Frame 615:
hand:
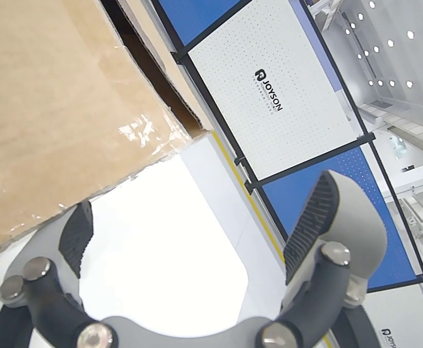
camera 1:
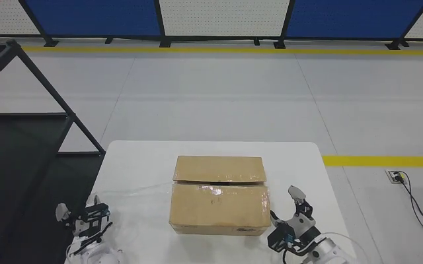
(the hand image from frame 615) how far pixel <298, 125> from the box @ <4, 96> 2.38 meters.
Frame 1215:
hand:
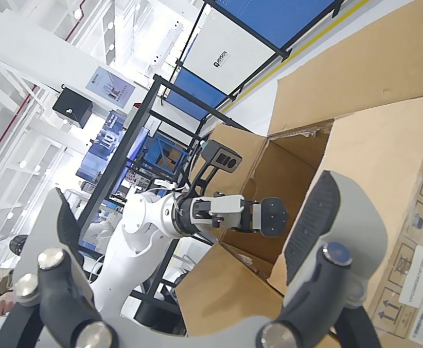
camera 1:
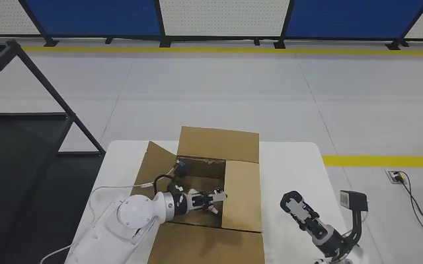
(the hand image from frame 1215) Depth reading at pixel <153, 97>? 1.01 meters.
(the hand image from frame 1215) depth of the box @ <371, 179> 0.25 meters.
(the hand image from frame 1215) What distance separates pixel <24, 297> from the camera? 0.07 meters.
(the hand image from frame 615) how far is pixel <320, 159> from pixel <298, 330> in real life 2.46 meters.
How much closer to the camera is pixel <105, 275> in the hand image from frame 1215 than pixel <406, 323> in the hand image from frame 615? 2.13 meters.
